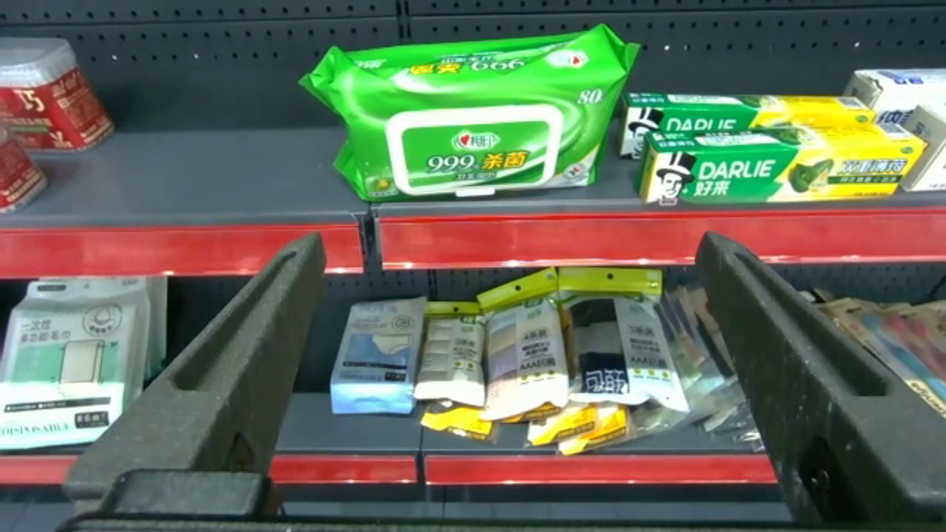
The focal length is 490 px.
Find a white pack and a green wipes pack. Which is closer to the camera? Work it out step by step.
White pack: at (451, 355), depth ≈ 71.8 cm
Green wipes pack: at (478, 117), depth ≈ 29.7 cm
Comparison: 29.7 < 71.8
Closer to the camera: green wipes pack
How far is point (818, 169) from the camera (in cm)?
34.6
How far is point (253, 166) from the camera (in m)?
0.423
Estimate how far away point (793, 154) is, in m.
0.335
